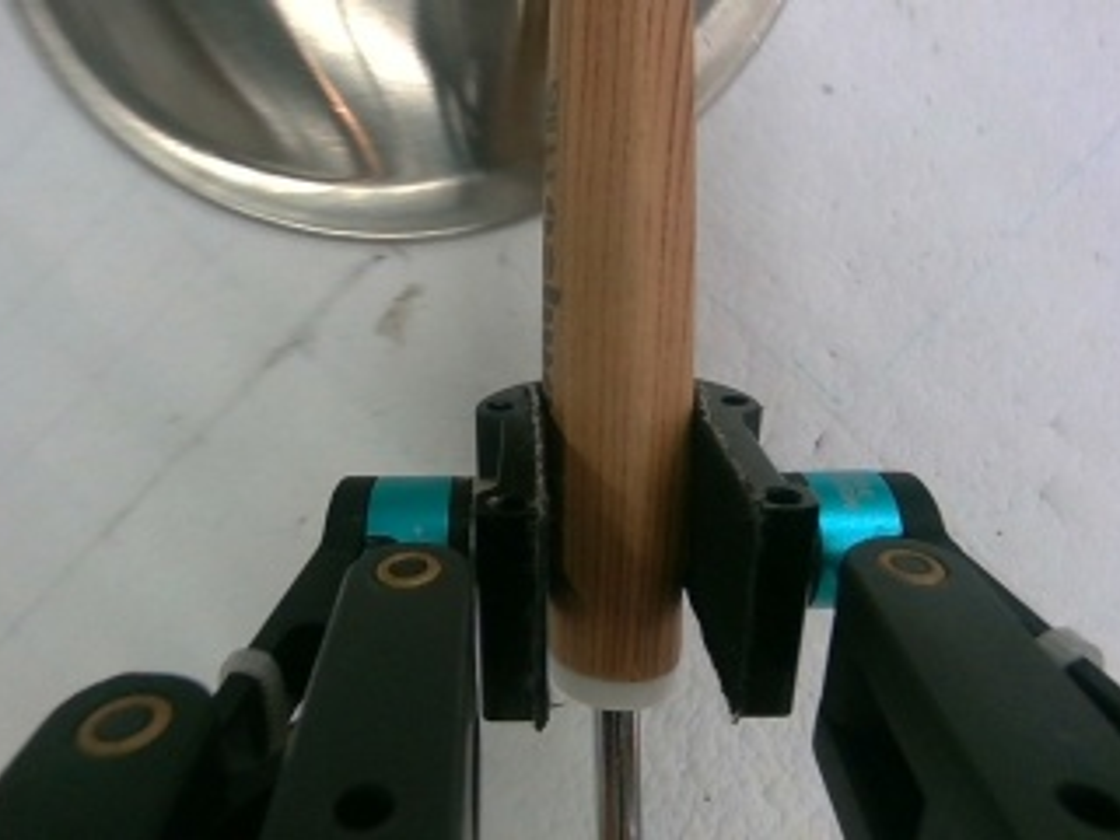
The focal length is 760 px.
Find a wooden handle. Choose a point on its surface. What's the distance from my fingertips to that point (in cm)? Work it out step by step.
Where the fingertips would meet: at (592, 462), depth ≈ 11.2 cm
Wooden handle: at (617, 253), depth ≈ 8.5 cm
Ahead = object depth - fingertip depth = 8.5 - 11.2 = -2.7 cm
Right of the fingertips ≈ 0.1 cm
Down from the fingertips ≈ -2.5 cm
Straight-line distance = √(ahead² + right² + down²) = √((-2.7)² + 0.1² + (-2.5)²) = 3.7 cm
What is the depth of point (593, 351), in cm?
8.8
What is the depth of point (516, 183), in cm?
12.5
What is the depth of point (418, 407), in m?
0.130
